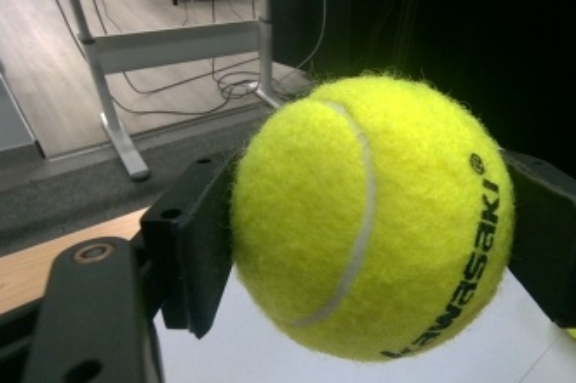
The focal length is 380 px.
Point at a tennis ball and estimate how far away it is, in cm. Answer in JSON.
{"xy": [373, 192], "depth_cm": 5.8}
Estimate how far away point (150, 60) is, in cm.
155.5
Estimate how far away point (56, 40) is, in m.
2.29
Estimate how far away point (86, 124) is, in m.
1.68
